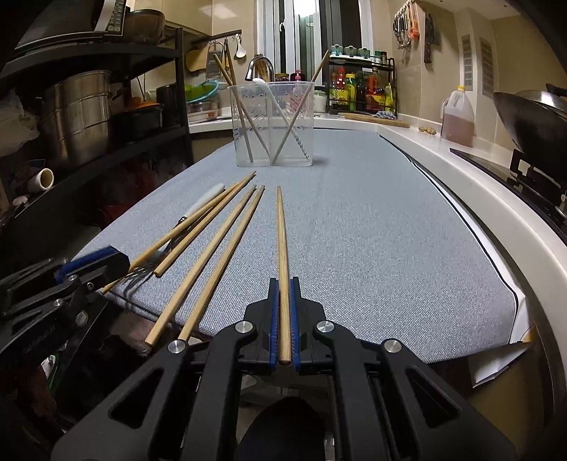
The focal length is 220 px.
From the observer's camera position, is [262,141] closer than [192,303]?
No

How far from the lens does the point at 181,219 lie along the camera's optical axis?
0.698 feet

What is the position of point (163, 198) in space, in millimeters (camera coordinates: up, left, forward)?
(50, 177, 285)

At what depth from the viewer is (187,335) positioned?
0.365 feet

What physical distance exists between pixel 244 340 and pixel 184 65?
5.754ft

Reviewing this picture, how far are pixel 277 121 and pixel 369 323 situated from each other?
0.34 meters

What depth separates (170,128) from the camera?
792mm

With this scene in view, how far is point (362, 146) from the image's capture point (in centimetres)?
52.8

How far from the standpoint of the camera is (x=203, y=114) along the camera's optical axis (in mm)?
1152

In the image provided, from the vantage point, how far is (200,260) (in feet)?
0.56

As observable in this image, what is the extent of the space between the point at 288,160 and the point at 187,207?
20.6 cm

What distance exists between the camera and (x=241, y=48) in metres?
1.03

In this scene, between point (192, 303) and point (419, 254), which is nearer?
point (192, 303)

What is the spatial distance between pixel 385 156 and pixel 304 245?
391 millimetres

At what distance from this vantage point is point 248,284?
0.15 meters

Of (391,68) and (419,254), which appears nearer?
(419,254)

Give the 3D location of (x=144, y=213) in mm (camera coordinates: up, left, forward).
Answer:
(26, 186, 249)

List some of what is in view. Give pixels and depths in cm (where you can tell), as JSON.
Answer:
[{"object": "single chopstick", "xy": [281, 234], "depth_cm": 19.6}, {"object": "clear container", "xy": [272, 124]}]
